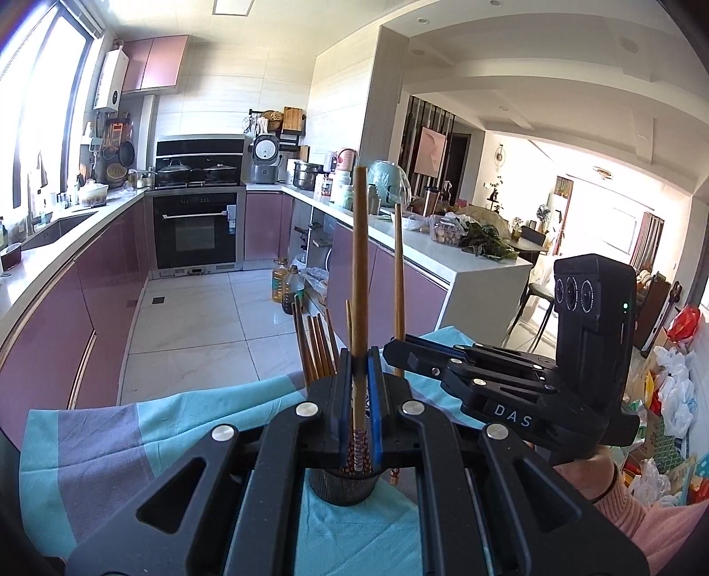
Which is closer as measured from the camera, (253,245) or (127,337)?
(127,337)

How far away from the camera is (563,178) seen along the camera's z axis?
4336mm

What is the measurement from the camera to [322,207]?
5.201ft

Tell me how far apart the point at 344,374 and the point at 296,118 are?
304.6cm

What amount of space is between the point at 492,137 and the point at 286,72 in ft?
12.26

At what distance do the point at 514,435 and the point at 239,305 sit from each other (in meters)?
2.06

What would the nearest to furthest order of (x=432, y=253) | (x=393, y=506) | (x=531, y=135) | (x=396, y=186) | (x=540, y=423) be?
(x=540, y=423) → (x=393, y=506) → (x=432, y=253) → (x=396, y=186) → (x=531, y=135)

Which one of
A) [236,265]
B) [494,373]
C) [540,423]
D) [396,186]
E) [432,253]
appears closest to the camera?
[540,423]

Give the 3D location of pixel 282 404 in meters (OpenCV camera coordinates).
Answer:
(-0.110, 0.170, 0.361)

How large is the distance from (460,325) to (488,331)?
0.27 m

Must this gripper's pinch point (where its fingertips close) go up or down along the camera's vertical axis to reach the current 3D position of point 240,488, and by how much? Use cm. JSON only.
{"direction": "down", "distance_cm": 2.0}

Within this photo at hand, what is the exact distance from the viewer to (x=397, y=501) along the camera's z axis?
0.825 ft

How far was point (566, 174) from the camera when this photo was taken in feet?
14.00

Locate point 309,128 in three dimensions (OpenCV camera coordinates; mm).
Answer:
(-508, -1664, 2486)

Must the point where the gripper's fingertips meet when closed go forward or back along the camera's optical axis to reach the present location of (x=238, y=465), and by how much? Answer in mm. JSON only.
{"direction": "back", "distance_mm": 71}

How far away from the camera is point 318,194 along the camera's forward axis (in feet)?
6.42

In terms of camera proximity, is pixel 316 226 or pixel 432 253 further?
pixel 316 226

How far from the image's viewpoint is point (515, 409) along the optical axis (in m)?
0.11

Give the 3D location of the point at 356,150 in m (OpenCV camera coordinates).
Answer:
(-0.005, -0.970, 1.770)

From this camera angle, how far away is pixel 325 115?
2.15 m

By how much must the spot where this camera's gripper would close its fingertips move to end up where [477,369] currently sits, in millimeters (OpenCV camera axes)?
(70, 13, 12)

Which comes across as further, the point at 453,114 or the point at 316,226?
the point at 453,114

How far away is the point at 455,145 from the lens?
4.02m

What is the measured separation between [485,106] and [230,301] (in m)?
4.12

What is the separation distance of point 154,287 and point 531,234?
3661mm

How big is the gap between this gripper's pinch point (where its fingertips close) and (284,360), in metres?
1.47

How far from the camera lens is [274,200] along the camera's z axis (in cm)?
227.0
